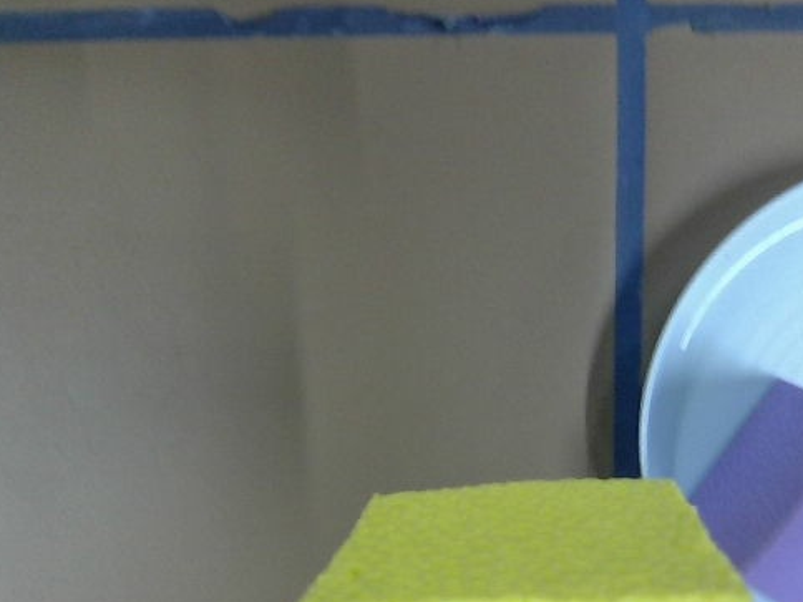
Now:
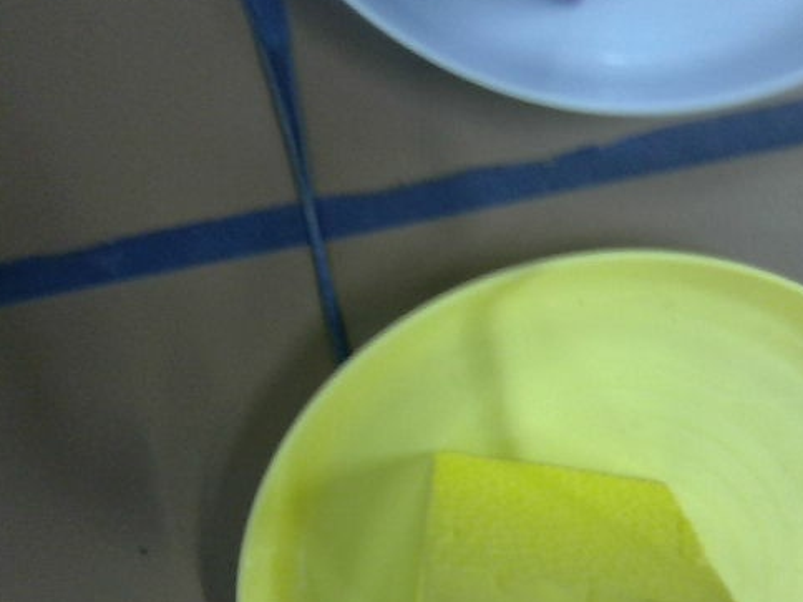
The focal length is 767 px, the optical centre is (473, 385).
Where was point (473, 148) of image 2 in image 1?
out of view
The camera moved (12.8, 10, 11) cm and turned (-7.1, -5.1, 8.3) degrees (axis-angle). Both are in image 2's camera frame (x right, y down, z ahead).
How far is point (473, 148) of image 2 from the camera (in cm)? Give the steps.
Match in image 1: out of view, so can't triangulate
Depth by eye ≈ 18.4 cm
